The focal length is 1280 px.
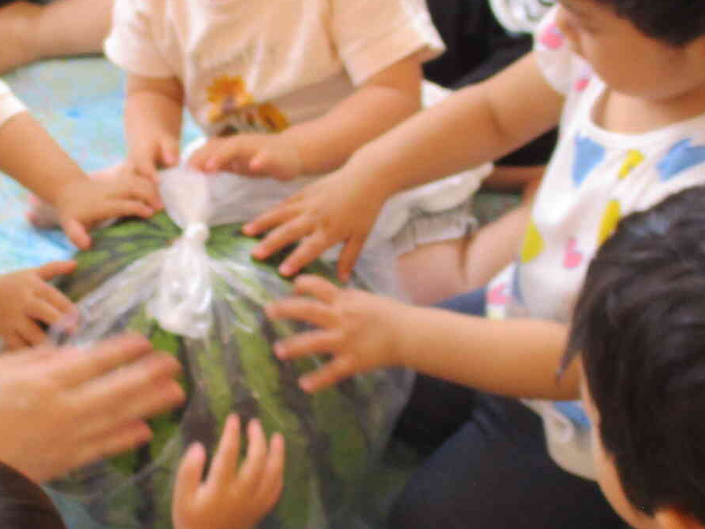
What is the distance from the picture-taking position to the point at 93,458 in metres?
1.03

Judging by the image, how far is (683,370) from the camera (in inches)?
27.9

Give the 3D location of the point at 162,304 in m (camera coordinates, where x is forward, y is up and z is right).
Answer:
(1.08, -0.03, -0.16)

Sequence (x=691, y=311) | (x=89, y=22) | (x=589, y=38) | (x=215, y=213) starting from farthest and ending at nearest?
(x=89, y=22)
(x=215, y=213)
(x=589, y=38)
(x=691, y=311)

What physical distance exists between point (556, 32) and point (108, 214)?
45 cm

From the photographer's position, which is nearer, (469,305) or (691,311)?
(691,311)

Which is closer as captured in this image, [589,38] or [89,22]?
[589,38]

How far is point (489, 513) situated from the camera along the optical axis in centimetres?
122

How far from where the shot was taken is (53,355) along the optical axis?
106 centimetres

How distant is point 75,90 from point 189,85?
441 mm

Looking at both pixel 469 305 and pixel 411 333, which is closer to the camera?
pixel 411 333

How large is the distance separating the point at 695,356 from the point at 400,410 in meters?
0.58

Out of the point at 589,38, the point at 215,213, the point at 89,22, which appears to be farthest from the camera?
the point at 89,22

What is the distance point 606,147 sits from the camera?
1.08 metres

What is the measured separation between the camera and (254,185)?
4.15ft

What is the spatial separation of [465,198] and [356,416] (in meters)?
0.41

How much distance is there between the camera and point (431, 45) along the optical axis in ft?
4.30

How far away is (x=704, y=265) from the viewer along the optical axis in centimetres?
71

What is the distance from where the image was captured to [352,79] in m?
1.35

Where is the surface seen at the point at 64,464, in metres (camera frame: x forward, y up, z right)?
(1.02, -0.16, -0.23)

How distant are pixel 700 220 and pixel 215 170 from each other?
599mm

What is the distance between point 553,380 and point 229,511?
0.29 metres

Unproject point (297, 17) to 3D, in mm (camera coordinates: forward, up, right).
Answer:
(1304, 253, -57)
